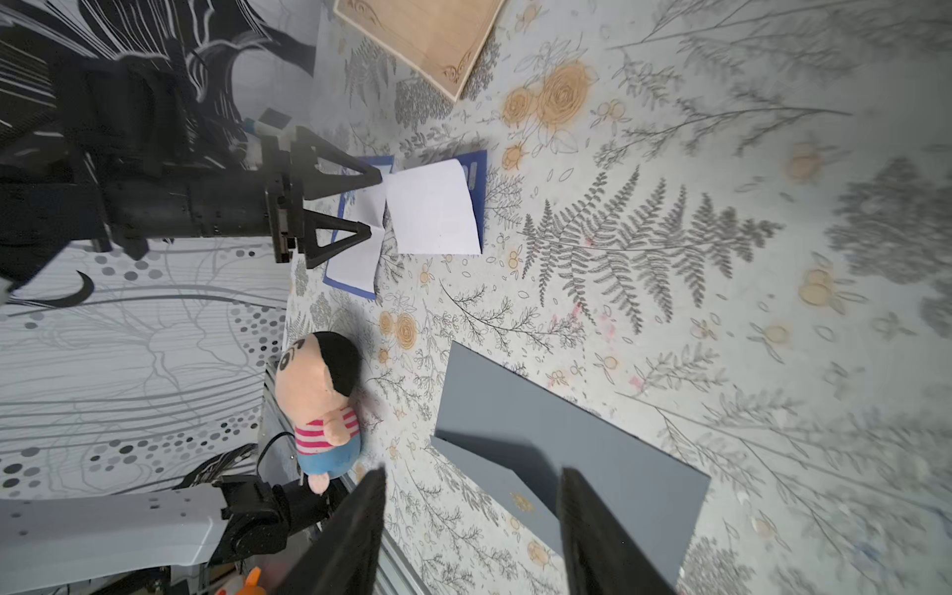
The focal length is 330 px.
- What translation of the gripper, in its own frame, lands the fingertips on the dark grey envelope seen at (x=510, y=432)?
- right 1.3 in; down 5.4 in; forward 5.8 in
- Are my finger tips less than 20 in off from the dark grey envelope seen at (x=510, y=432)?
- yes
